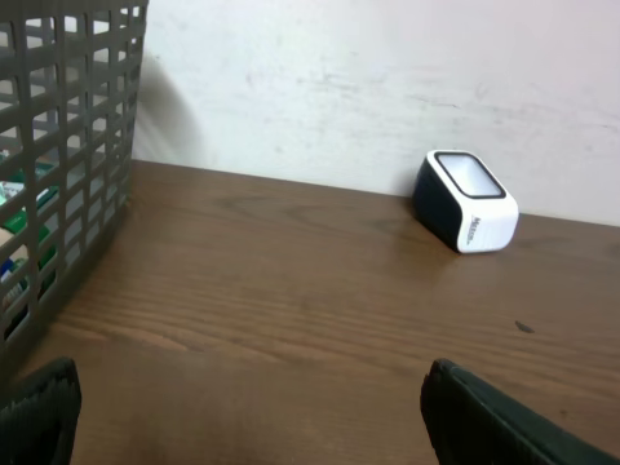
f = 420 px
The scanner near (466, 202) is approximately 136 millimetres in width.
